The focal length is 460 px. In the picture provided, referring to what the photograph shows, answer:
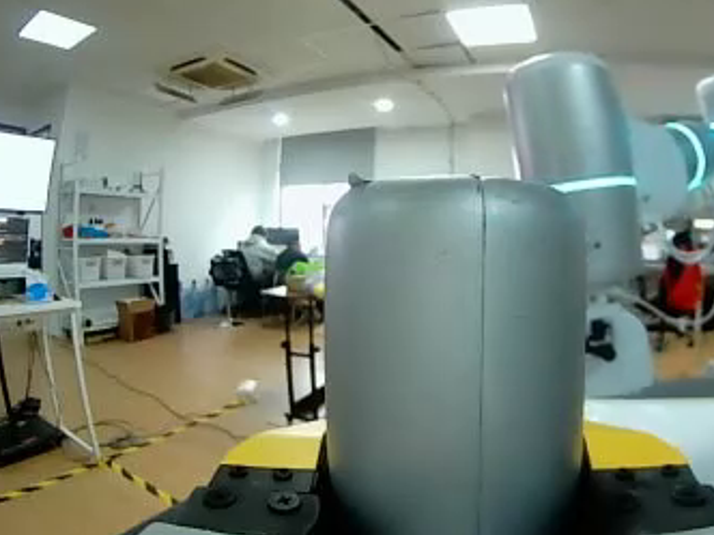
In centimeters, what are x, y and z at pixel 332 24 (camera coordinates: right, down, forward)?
(-26.1, -178.6, 306.6)

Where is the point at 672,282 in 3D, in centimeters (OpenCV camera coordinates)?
(264.3, 17.7, 320.6)

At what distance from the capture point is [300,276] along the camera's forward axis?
7.896 ft

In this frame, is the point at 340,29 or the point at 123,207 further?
the point at 123,207

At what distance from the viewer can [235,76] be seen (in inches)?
160.77

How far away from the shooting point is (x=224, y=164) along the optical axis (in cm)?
560.0

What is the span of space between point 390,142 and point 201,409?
149.79 inches

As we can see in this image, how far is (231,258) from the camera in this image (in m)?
5.179

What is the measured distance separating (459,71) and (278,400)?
10.217ft

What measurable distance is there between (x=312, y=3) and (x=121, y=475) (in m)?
2.964

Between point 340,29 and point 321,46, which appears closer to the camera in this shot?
point 340,29

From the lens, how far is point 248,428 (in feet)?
7.731

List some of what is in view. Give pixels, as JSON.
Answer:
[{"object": "inspection probe", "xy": [457, 407]}]

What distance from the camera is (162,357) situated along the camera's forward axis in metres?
3.618

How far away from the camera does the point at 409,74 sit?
3.960m

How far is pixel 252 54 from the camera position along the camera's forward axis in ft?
11.772

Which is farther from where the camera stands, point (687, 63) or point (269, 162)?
point (269, 162)

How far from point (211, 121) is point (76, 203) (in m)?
2.142
